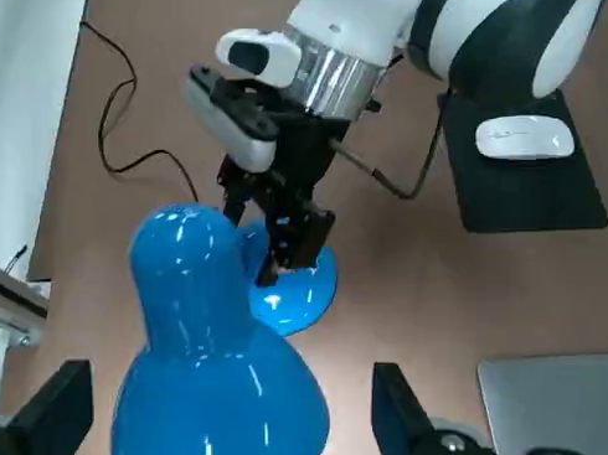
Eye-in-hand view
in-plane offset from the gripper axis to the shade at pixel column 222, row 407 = Left 1 centimetre, down 4 centimetres
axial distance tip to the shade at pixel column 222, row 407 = 5 centimetres
